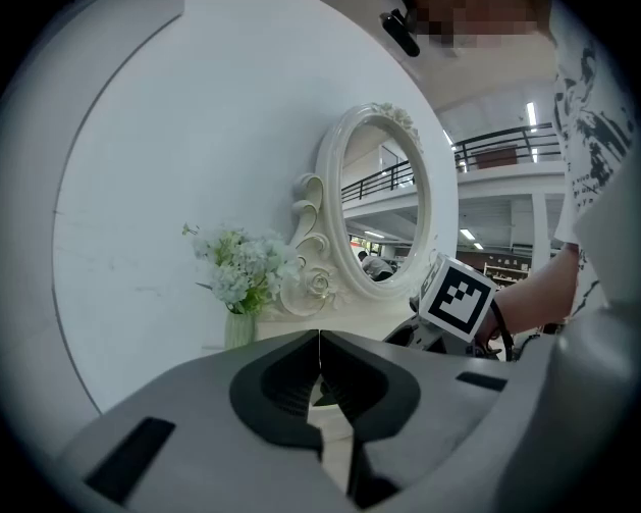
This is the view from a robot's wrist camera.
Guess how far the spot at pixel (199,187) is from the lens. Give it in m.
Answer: 0.246 m
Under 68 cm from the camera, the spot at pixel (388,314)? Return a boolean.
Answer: True
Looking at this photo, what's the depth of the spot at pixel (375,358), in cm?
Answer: 6.7 cm
